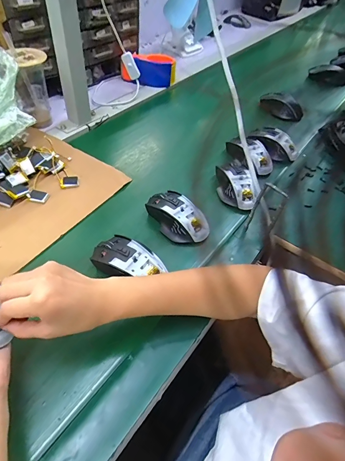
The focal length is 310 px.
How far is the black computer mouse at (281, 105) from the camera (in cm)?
78.5
